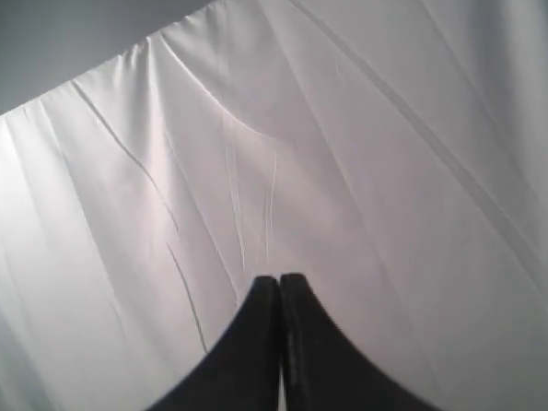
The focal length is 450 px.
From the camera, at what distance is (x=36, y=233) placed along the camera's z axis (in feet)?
3.213

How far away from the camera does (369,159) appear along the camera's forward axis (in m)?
0.796

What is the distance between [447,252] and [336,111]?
12.04 inches

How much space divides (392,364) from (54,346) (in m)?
0.685

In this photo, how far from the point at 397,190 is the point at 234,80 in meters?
0.369

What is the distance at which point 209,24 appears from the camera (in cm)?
87.8

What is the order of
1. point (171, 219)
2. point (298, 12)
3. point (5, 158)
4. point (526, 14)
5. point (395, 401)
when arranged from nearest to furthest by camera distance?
point (395, 401)
point (526, 14)
point (298, 12)
point (171, 219)
point (5, 158)

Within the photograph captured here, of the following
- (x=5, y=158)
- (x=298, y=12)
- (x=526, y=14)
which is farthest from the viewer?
(x=5, y=158)

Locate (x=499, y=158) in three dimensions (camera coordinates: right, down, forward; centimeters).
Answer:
(36.6, -7.6, 73.9)

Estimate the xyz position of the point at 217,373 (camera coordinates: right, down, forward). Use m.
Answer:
(-0.009, 0.027, 0.075)

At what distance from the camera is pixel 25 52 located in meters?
0.979

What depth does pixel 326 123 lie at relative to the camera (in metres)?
0.817

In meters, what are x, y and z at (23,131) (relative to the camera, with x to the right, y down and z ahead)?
(-0.543, -0.161, 0.988)

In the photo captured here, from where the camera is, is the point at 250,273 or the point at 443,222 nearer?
the point at 443,222

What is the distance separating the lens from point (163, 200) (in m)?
0.905

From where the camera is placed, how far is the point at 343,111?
80.9 cm

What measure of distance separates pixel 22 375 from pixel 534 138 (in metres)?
1.092

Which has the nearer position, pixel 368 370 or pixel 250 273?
pixel 368 370

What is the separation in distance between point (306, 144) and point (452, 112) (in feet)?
0.832

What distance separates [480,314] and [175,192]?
58.7 cm

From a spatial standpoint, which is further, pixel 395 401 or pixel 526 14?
pixel 526 14

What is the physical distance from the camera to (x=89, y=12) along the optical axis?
938mm

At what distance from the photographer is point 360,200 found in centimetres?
80.1
